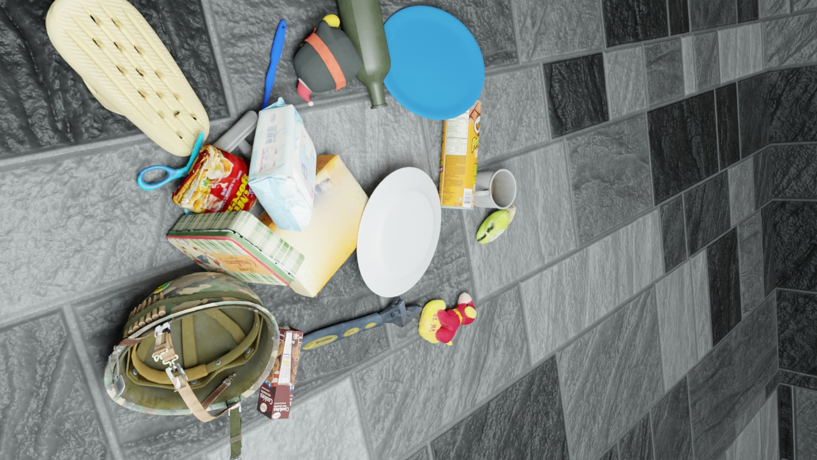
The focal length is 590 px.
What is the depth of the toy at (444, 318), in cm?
119.8
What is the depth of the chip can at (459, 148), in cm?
117.5
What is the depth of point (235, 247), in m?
0.787
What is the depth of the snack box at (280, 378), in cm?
95.8
